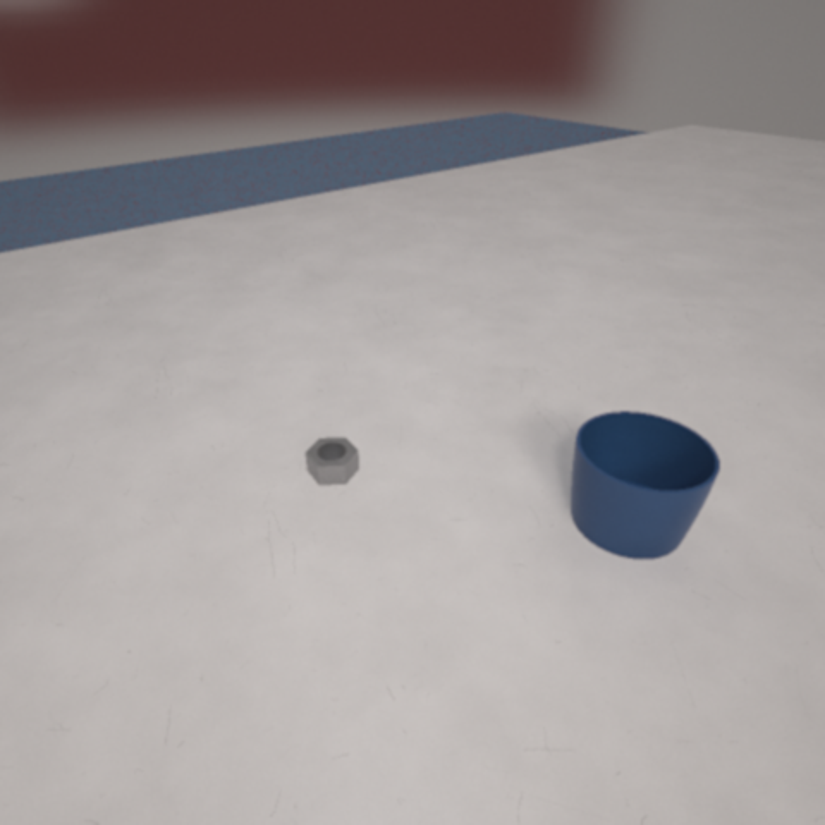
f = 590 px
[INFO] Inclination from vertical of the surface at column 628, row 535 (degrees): 7
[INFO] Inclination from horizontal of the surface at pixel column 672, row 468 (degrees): 84
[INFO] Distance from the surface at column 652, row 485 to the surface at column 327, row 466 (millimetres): 170
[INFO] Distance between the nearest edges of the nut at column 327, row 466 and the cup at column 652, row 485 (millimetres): 112
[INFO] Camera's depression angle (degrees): 34
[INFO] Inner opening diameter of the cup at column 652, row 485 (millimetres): 58
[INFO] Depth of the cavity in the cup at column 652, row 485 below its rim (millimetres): 40
